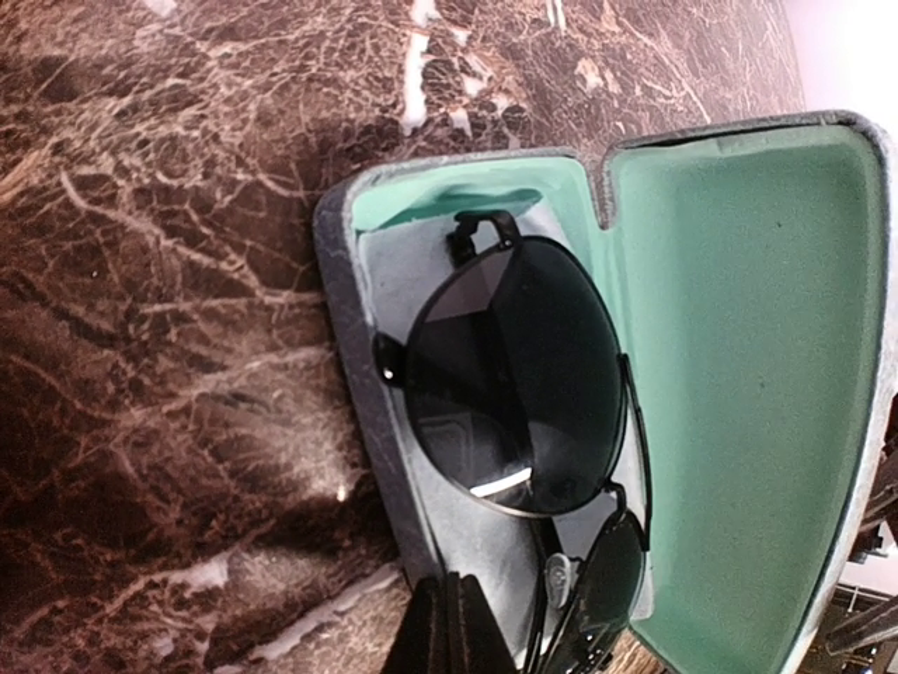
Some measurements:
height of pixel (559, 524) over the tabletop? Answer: 16mm.
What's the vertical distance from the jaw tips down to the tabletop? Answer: 16mm.
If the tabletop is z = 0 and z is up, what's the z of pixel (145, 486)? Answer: 0mm.
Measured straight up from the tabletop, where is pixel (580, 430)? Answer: 21mm.
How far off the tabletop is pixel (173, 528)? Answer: 0mm.
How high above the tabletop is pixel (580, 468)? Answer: 22mm.
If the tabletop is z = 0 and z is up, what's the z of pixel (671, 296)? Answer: 30mm.
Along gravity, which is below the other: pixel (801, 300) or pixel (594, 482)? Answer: Pixel (594, 482).
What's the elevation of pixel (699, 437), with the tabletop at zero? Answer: 38mm.
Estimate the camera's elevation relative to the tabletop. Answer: 81mm.
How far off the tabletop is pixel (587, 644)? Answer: 26mm.
